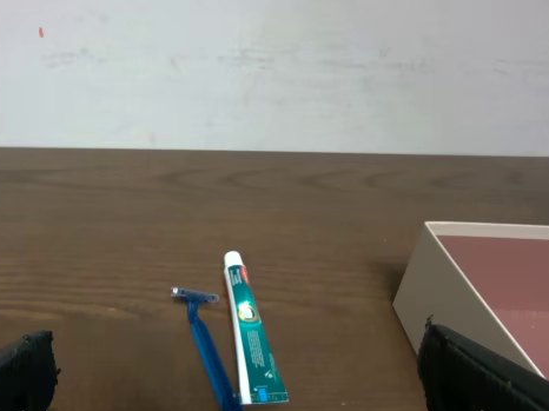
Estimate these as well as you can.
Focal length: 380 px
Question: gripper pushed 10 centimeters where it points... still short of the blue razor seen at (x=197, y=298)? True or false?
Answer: True

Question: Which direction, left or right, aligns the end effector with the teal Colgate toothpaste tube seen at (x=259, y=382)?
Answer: right

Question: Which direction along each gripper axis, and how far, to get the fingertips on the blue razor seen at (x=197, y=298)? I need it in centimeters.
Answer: left 2.8 / down 14.4 / forward 19.8

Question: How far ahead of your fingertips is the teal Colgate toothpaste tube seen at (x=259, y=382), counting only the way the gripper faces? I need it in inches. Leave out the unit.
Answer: 4.5

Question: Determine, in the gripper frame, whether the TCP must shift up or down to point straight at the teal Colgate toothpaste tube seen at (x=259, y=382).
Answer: down

